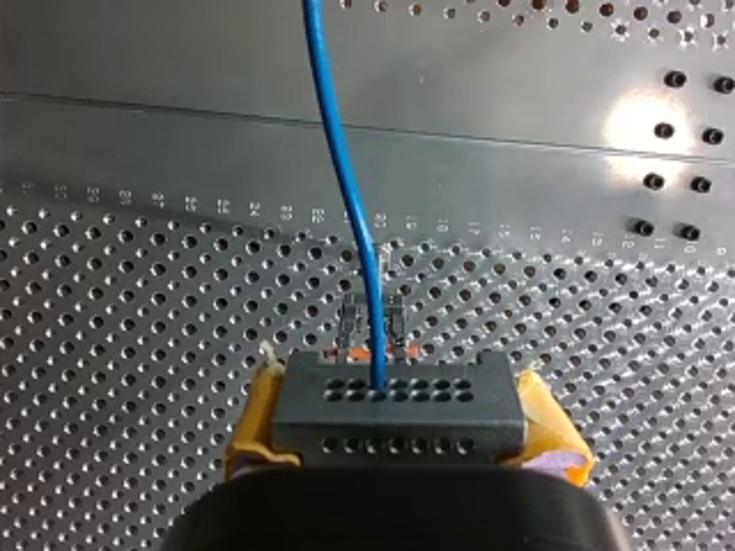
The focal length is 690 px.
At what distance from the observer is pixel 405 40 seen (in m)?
0.41

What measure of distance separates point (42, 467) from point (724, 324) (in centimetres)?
48.0

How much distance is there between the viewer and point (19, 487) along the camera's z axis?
499 millimetres

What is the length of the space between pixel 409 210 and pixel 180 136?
0.15m

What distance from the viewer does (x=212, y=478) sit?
493mm

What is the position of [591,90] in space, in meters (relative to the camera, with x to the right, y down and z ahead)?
(0.134, -0.111, 0.415)

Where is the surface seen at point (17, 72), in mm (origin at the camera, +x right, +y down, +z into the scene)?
(-206, -119, 419)

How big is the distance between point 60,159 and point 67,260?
6.6 centimetres

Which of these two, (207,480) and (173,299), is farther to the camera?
(207,480)

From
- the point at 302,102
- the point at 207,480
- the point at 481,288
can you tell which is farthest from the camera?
the point at 207,480

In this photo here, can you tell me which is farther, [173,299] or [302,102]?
[173,299]

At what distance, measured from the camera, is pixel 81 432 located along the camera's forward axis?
48.5cm

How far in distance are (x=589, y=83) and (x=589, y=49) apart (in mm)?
19

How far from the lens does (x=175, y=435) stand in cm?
48.5

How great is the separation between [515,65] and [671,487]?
31.7 cm

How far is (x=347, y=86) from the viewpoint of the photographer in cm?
41.8

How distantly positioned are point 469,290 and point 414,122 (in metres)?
0.11

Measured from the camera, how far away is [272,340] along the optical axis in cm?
46.4

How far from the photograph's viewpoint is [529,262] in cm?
44.6

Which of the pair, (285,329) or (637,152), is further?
(285,329)

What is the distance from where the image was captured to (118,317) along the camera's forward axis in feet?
1.51

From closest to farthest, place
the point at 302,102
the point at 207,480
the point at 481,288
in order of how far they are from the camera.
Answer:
the point at 302,102 < the point at 481,288 < the point at 207,480

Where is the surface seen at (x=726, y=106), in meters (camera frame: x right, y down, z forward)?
(0.217, -0.102, 0.416)
